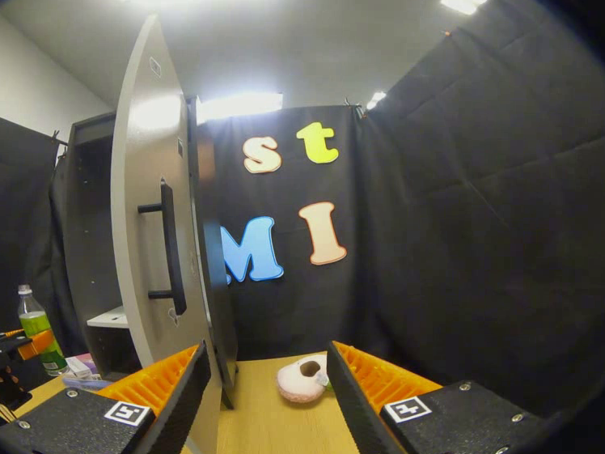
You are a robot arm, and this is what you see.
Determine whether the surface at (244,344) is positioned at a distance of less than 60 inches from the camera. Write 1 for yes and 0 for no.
1
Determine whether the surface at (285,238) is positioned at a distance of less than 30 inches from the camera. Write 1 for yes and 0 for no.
0
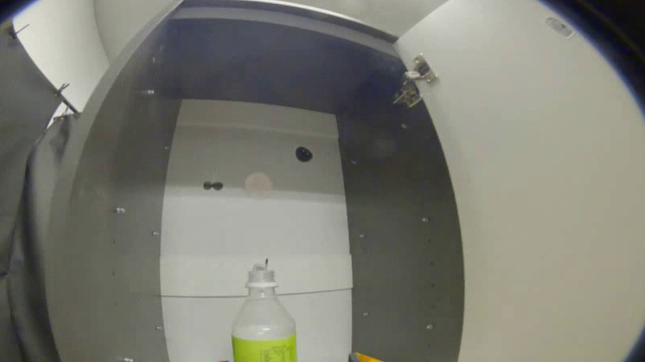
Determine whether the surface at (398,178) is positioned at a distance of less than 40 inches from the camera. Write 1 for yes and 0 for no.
1
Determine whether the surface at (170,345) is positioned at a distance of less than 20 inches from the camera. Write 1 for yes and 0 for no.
1
